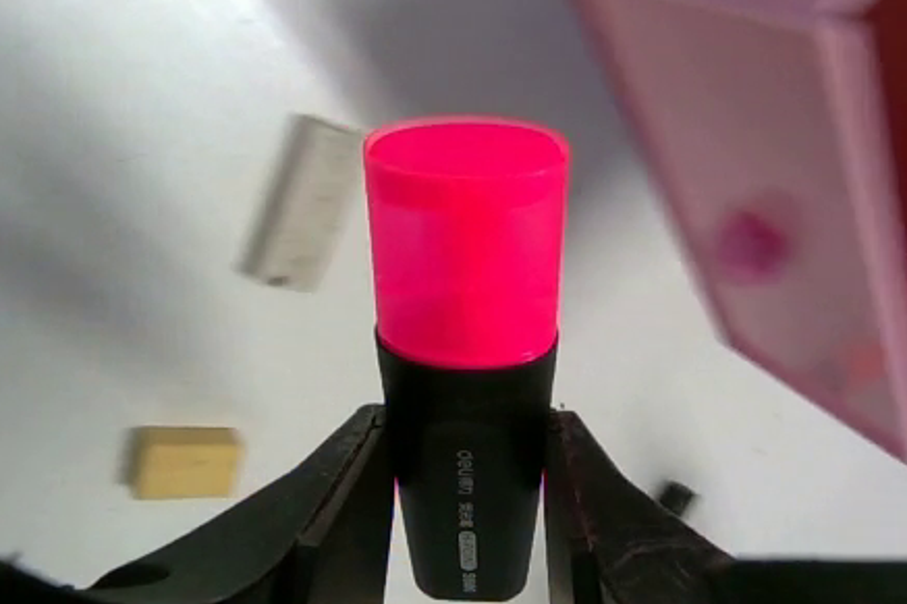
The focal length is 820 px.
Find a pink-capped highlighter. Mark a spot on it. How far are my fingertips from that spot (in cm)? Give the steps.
Where the fingertips would meet: at (469, 427), depth ≈ 14.9 cm
Pink-capped highlighter: at (465, 191), depth ≈ 10.2 cm
Ahead = object depth - fingertip depth = 10.2 - 14.9 = -4.7 cm
Right of the fingertips ≈ 0.1 cm
Down from the fingertips ≈ -3.5 cm
Straight-line distance = √(ahead² + right² + down²) = √((-4.7)² + 0.1² + (-3.5)²) = 5.9 cm
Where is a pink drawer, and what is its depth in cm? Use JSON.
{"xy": [816, 21], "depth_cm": 12.9}
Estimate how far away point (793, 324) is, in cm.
22.1
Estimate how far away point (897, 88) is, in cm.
22.2
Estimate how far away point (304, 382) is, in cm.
29.9
